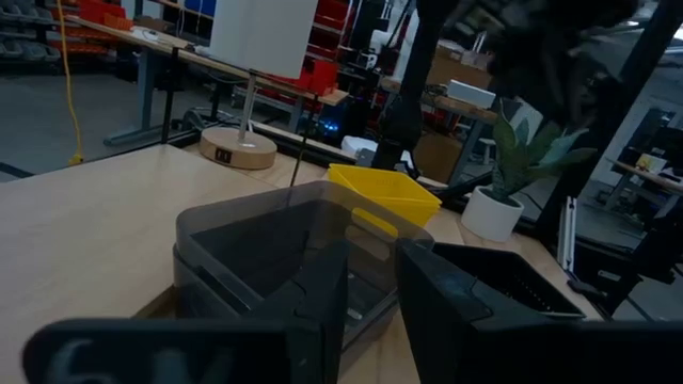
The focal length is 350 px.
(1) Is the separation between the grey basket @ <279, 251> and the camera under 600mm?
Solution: Yes.
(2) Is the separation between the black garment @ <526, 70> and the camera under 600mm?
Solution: Not found.
